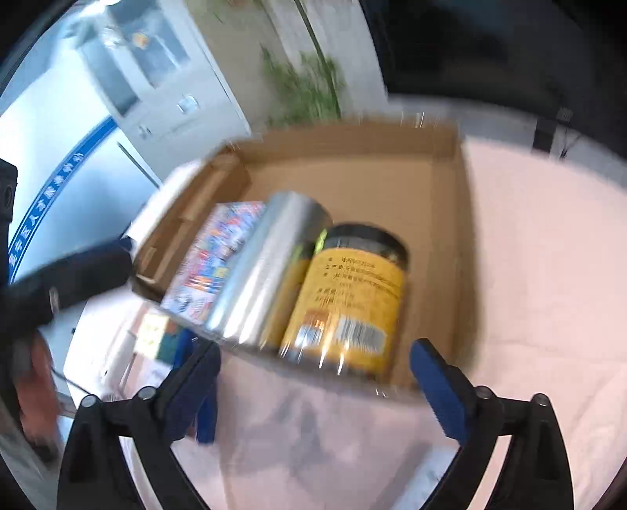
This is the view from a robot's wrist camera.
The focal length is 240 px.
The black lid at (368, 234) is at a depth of 18.4 cm.
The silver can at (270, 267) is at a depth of 20.1 cm.
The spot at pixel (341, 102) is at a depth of 79.1 cm.
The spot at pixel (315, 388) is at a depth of 21.7 cm.
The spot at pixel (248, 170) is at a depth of 46.1 cm.
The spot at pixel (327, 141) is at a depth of 36.5 cm.
